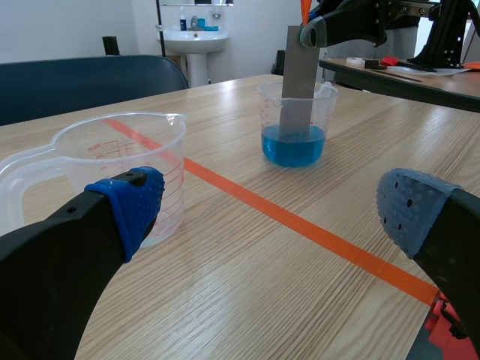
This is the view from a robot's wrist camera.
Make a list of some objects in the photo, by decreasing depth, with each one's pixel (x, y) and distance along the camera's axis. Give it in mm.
- soap bottle: [183, 25], 2308 mm
- white pedestal sink: [196, 45], 2166 mm
- red plastic object: [387, 61], 1005 mm
- dark blue chair: [31, 90], 551 mm
- clear plastic beaker: [294, 130], 331 mm
- clear plastic measuring jug: [91, 151], 235 mm
- orange tape strip: [406, 282], 207 mm
- red plastic object: [439, 327], 179 mm

